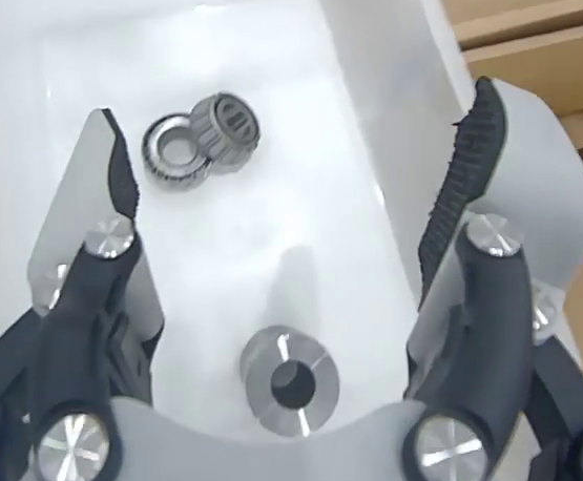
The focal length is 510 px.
Checking: how far is point (374,383) from my camera right now?
10.7in
i need the depth for point (219,210)
10.6in
Quick one: depth of point (472,473)?
2.5in
Compared with point (199,385), is point (434,98) farther from the camera?
No
Quick one: depth of point (273,72)?
11.0in
Depth of point (332,207) from the viewer?
10.9in
Let me check the distance from point (434,98) to point (273,72).
4.3in
Report the point-to-point distance between point (332,207) and point (219,210).
2.4in
